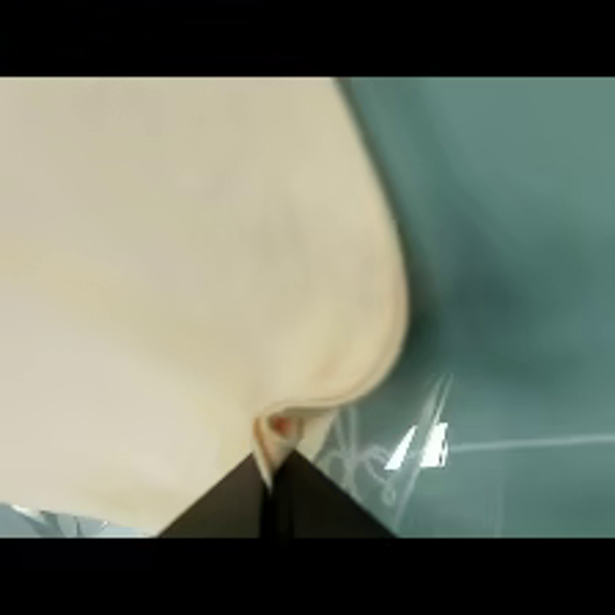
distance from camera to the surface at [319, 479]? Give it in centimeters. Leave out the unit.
16.6
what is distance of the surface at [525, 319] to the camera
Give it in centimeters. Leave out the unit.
14.9
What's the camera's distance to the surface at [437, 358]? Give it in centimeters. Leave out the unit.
16.7
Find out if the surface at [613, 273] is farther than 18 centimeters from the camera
no
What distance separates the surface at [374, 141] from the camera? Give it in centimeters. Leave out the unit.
14.5
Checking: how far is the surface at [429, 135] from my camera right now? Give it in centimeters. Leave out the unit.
13.8
